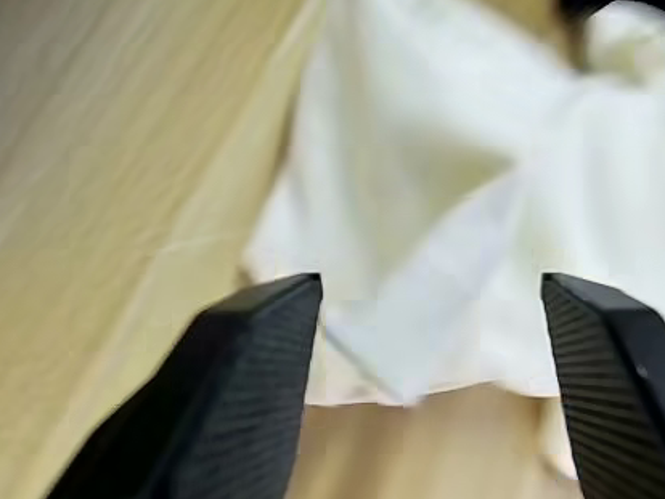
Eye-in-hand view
- the point at 628,387 depth value (meters): 0.058
- camera proximity the point at 460,459 vs the point at 297,413: point at 297,413
- camera-to-point at 61,483 distance (meters): 0.059
- the point at 206,348 z-depth (meters): 0.068
- the point at 281,300 distance to camera (meters): 0.080
- depth at the point at 632,379 (meters): 0.058
